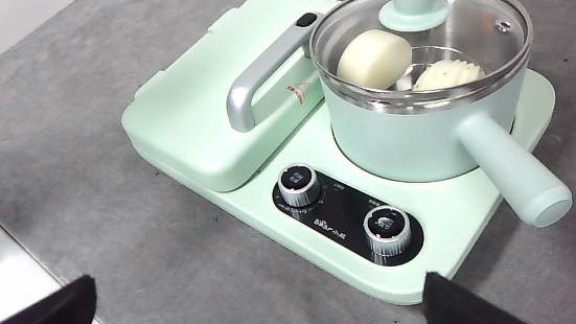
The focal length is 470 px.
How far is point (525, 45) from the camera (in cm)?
32.2
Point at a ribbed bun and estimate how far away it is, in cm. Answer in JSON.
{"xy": [446, 76], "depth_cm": 35.9}
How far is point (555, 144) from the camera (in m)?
0.434
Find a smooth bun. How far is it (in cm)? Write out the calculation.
Position in the image: (373, 56)
Endpoints: (347, 46), (403, 73)
Size in pixels = sqrt((403 - 347)**2 + (73 - 46)**2) = 62 px
True size ~ 5.5 cm
Distance from the camera = focal length * true size / size in pixels = 470 * 5.5 / 62 = 41.7 cm
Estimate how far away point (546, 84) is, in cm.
41.3
